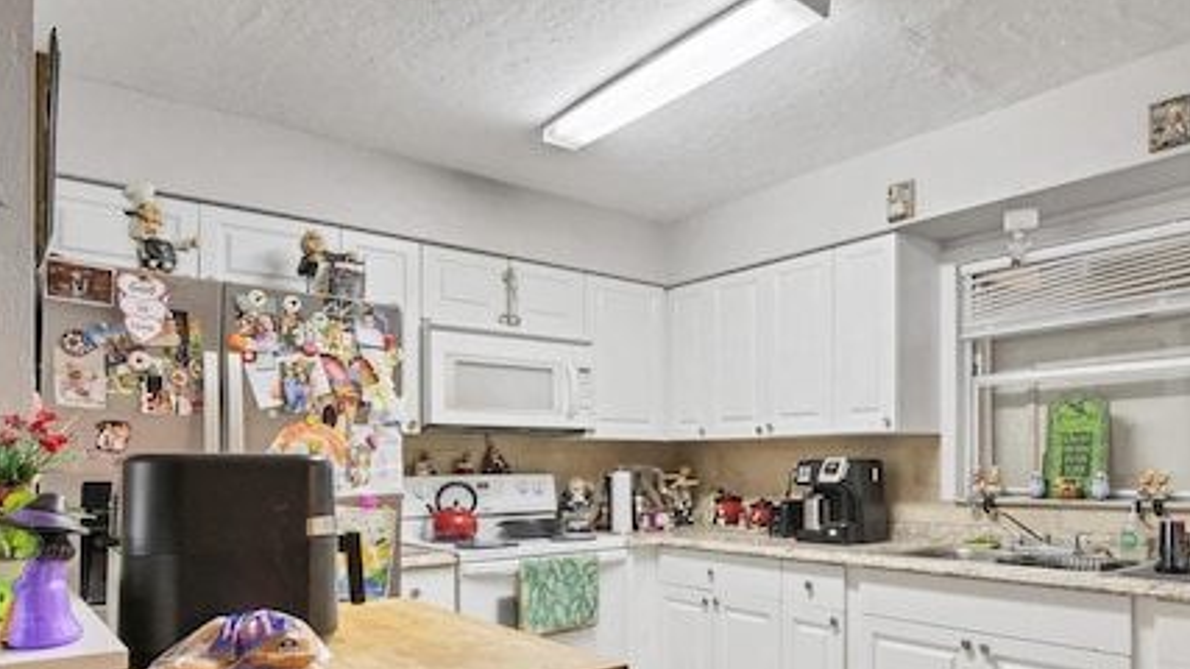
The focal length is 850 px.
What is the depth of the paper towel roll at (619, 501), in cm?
399.6
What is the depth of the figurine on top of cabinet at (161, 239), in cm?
230.9
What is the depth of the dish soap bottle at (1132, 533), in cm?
282.8
